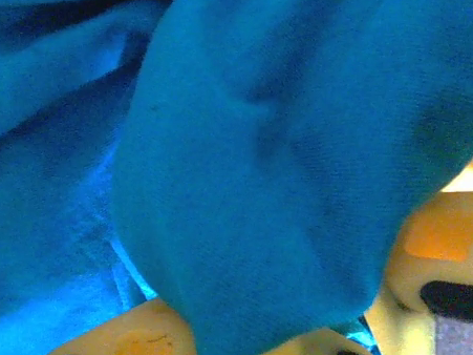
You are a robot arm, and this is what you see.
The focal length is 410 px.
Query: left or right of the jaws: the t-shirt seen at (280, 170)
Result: Right
